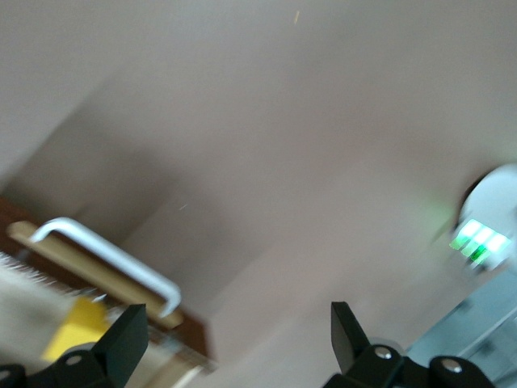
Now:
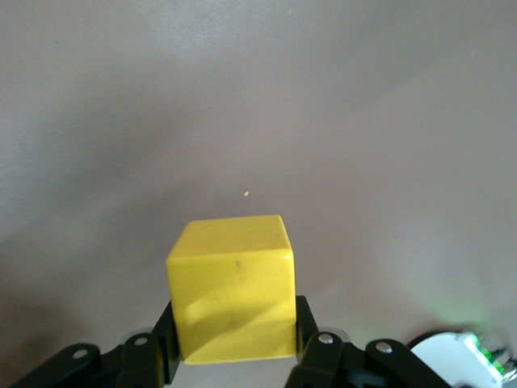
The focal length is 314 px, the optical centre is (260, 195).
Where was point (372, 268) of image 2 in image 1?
[423, 93]
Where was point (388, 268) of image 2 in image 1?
[438, 92]
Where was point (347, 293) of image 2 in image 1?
[403, 124]
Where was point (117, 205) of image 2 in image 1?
[193, 35]
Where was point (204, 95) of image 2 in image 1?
out of view
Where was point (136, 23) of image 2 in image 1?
out of view
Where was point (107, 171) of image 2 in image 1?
[182, 0]
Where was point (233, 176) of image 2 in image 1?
out of view
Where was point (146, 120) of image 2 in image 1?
out of view
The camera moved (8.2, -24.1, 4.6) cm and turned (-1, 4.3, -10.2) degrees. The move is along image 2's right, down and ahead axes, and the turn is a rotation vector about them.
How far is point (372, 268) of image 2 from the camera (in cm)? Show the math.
In image 1: (423, 93)
Lens distortion: small
Corrected for the turn = (423, 93) rotated by (1, -4.3, 10.2) degrees = (410, 118)
Parallax in y = 118 - 268 = -150 px
Pixels from centre = 118 - 195 = -77 px
Depth = (focal length * move down - pixels from centre * move ahead) / parallax = (314 * (-24.1) - (-77) * 4.6) / (-150) = (-7567.4 - (-354.2)) / (-150) = -7213.2 / (-150) = 48.1 cm
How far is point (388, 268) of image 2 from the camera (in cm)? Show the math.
In image 1: (438, 92)
Lens distortion: small
Corrected for the turn = (438, 92) rotated by (1, -4.3, 10.2) degrees = (424, 120)
Parallax in y = 120 - 268 = -148 px
Pixels from centre = 120 - 195 = -75 px
Depth = (focal length * move down - pixels from centre * move ahead) / parallax = (314 * (-24.1) - (-75) * 4.6) / (-148) = (-7567.4 - (-345)) / (-148) = -7222.4 / (-148) = 48.8 cm
